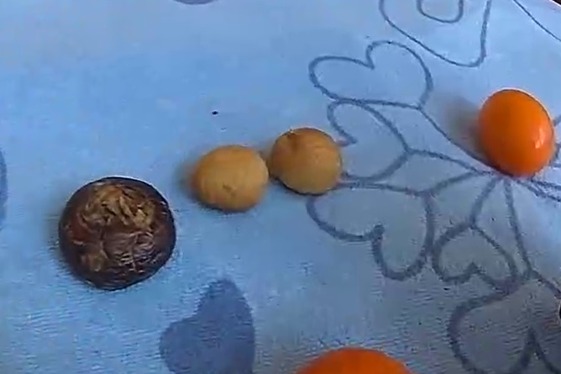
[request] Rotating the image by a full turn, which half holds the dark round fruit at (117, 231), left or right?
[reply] left
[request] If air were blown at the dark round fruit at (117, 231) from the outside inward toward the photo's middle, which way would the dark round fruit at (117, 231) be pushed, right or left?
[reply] right
